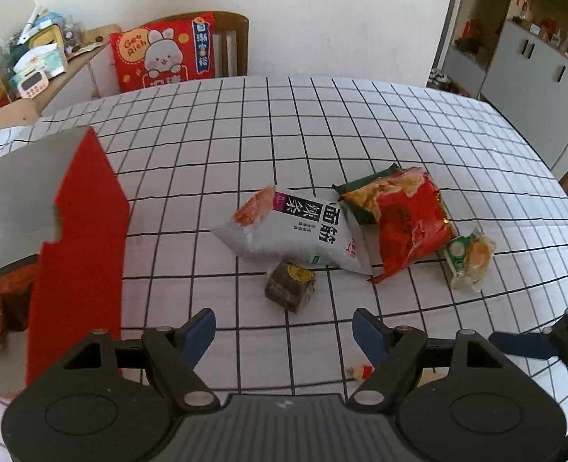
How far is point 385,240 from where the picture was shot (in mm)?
221

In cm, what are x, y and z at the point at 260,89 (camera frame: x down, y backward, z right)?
(-22.3, -41.7, -3.7)

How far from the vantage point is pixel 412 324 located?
0.209 meters

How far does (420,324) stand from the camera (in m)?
0.210

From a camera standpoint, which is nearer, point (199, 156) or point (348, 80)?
point (199, 156)

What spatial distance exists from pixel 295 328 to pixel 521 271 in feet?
0.854

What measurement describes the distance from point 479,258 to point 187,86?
483 mm

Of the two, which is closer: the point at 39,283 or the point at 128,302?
the point at 39,283

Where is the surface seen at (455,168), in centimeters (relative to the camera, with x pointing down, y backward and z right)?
(-8.6, -33.1, 22.7)

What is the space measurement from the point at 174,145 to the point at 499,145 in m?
0.514

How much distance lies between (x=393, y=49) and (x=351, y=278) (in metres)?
1.136

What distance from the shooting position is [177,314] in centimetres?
21.0

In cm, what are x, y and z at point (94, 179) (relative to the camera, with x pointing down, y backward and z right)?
(-4.3, -19.4, -15.1)

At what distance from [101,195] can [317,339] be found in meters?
0.208

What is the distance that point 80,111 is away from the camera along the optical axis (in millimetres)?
404

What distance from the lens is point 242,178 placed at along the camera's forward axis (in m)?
0.298

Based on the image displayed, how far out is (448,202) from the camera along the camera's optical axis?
29.2cm

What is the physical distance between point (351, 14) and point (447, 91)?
1795 mm

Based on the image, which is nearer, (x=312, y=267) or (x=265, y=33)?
(x=312, y=267)

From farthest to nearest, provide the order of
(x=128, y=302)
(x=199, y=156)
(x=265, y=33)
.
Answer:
(x=265, y=33)
(x=199, y=156)
(x=128, y=302)

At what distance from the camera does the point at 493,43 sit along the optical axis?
1617 millimetres

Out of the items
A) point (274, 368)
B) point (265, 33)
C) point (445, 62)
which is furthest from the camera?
point (445, 62)

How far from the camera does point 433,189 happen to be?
0.215m
